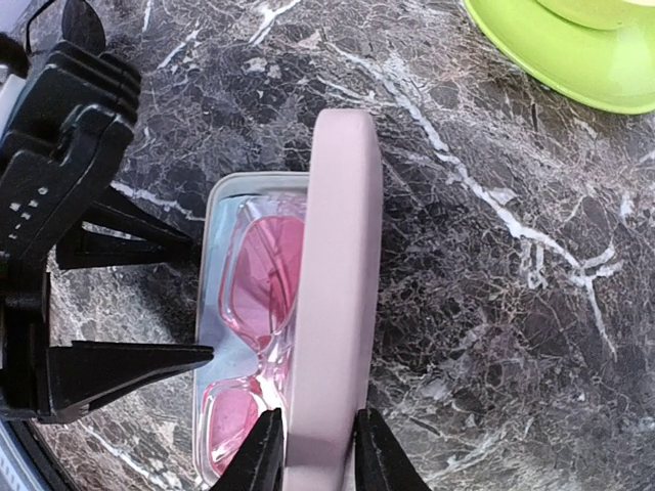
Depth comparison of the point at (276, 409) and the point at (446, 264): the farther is the point at (446, 264).
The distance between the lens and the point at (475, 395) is 5.6 in.
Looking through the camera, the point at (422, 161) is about 6.3 in away.
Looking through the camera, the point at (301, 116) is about 7.0 in away.
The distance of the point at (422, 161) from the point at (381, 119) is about 1.2 in.
